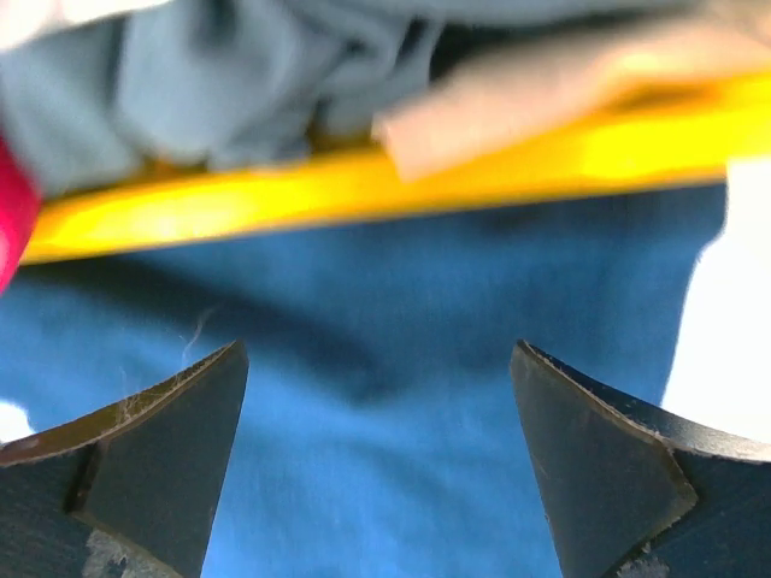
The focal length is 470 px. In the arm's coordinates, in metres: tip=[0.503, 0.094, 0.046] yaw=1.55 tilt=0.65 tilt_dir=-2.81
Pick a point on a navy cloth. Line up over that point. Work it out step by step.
Navy cloth: pixel (381, 464)
Going straight down, the gripper lands at: (397, 327)
Offset right in the image ≈ -0.008 m
Offset up in the image ≈ -0.061 m
Image right, in the arm's axes = (cos(yaw), sin(yaw)) = (cos(1.55), sin(1.55)) = (0.021, 1.000)
Image up, in the arm's axes = (-sin(yaw), cos(yaw)) = (-1.000, 0.021)
Move = offset right · image right + offset up · image up = -0.008 · (0.021, 1.000) + (-0.061) · (-1.000, 0.021) = (0.061, -0.009) m
Goal = tip + move = (0.503, 0.094) + (0.061, -0.009) = (0.564, 0.085) m
Distance to move = √(0.061² + (-0.009)²) = 0.062 m
Lined up already (within 0.02 m)? 0.062 ≥ 0.02, so no
